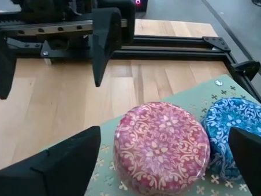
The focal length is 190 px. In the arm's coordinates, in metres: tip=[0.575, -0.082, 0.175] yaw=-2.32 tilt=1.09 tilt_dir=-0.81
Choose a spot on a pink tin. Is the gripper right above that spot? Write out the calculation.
Pink tin: pixel (161, 144)
Going straight down, the gripper lands at: (165, 143)
Offset right in the image ≈ -0.002 m
Offset up in the image ≈ -0.001 m
Image right, in the arm's axes = (cos(yaw), sin(yaw)) = (cos(-2.32), sin(-2.32)) = (-0.681, -0.732)
Image up, in the arm's axes = (-sin(yaw), cos(yaw)) = (0.732, -0.681)
Move = offset right × image right + offset up × image up = -0.002 × (-0.681, -0.732) + (-0.001) × (0.732, -0.681) = (0.001, 0.002) m
Goal = tip + move = (0.575, -0.082) + (0.001, 0.002) = (0.576, -0.080) m
Distance to move = √(0.001² + 0.002²) = 0.002 m
Lined up (within 0.02 m)? 0.002 < 0.02, so yes
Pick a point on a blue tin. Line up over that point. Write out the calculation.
Blue tin: pixel (246, 113)
Going straight down, the gripper lands at: (165, 143)
Offset right in the image ≈ 0.068 m
Offset up in the image ≈ 0.034 m
Image right, in the arm's axes = (cos(yaw), sin(yaw)) = (cos(-2.32), sin(-2.32)) = (-0.681, -0.732)
Image up, in the arm's axes = (-sin(yaw), cos(yaw)) = (0.732, -0.681)
Move = offset right × image right + offset up × image up = 0.068 × (-0.681, -0.732) + 0.034 × (0.732, -0.681) = (-0.021, -0.073) m
Goal = tip + move = (0.575, -0.082) + (-0.021, -0.073) = (0.554, -0.155) m
Distance to move = √((-0.021)² + (-0.073)²) = 0.076 m
Lined up already (within 0.02 m)? 0.076 ≥ 0.02, so no
